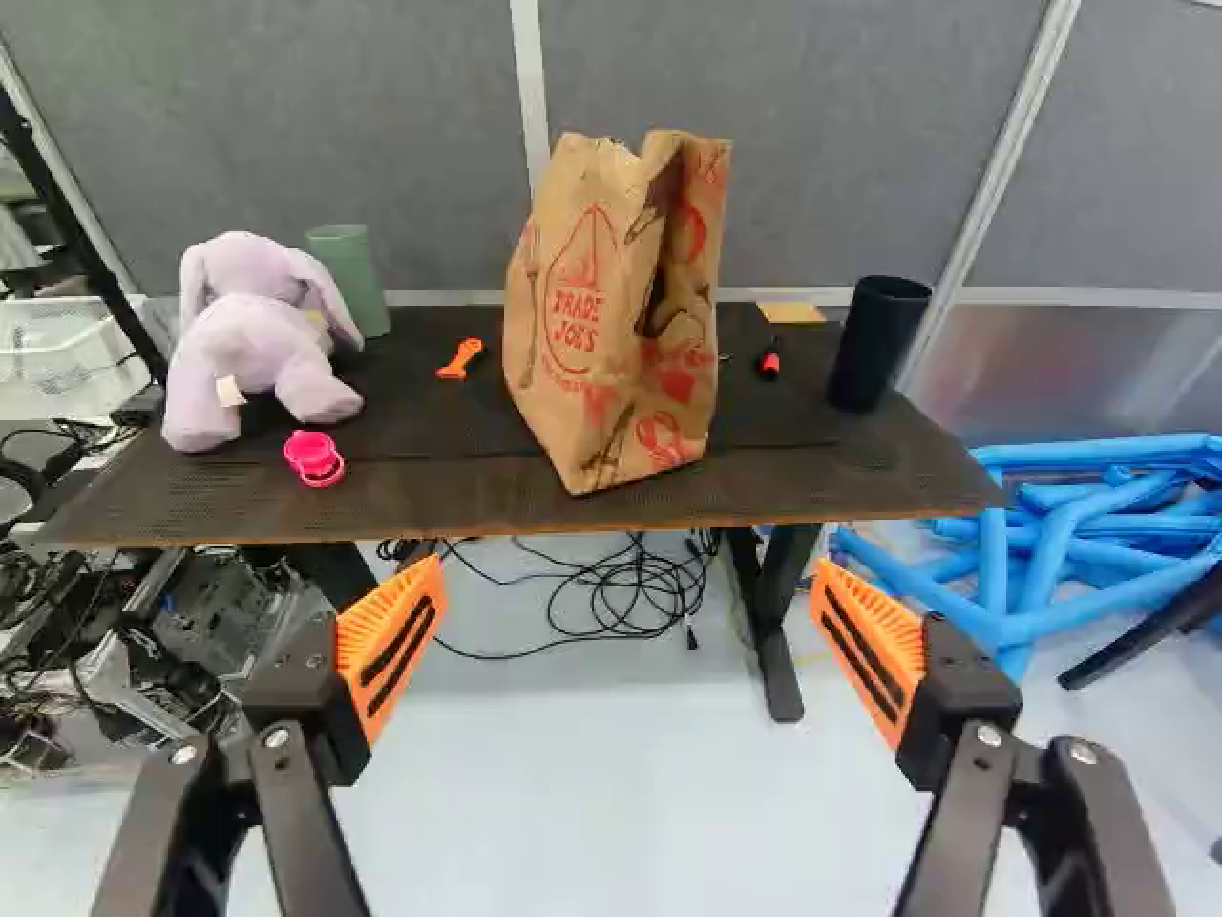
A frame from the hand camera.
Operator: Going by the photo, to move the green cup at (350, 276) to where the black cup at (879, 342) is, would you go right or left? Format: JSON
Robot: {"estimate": "right"}
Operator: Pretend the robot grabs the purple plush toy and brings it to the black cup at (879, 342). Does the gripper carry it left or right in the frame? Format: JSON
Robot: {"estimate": "right"}
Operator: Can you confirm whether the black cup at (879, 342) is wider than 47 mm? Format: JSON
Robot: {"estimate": true}
